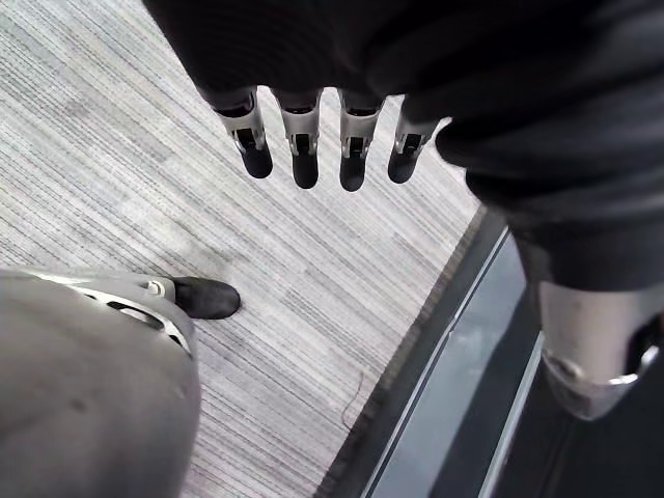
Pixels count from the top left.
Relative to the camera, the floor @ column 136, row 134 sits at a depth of 0.53 metres.
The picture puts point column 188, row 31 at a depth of 0.07 metres.
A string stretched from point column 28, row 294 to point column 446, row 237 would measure 0.68 metres.
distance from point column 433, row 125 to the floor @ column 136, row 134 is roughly 0.59 metres
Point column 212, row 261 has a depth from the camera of 0.55 metres.
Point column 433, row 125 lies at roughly 0.12 metres from the camera.
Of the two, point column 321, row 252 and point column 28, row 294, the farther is point column 321, row 252.
